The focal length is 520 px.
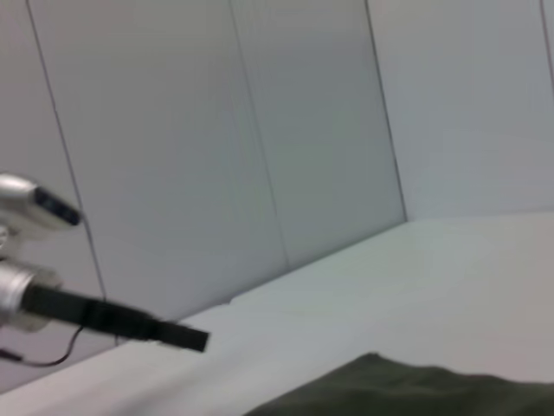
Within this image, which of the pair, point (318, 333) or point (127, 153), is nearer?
point (318, 333)

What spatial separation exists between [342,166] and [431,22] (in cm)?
36.5

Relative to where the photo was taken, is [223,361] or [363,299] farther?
[363,299]

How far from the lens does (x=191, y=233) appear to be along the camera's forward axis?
3.180 feet

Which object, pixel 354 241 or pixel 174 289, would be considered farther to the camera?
pixel 354 241

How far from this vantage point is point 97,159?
0.868 meters

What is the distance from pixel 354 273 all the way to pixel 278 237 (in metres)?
0.199

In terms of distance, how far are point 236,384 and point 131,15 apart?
663 millimetres

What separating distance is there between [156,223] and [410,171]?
0.660 m

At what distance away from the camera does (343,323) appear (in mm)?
718

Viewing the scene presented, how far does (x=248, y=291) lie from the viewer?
1030 mm

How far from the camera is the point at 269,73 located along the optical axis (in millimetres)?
1102

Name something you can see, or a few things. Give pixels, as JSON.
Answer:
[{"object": "shirt", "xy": [415, 391]}]

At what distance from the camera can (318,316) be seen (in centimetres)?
77.0

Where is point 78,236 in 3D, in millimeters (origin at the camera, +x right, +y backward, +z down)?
(-324, -841, 42)

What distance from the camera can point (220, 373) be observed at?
64.4 centimetres

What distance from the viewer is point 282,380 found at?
578 millimetres

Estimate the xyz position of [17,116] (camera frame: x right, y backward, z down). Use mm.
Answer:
(-398, -799, -140)
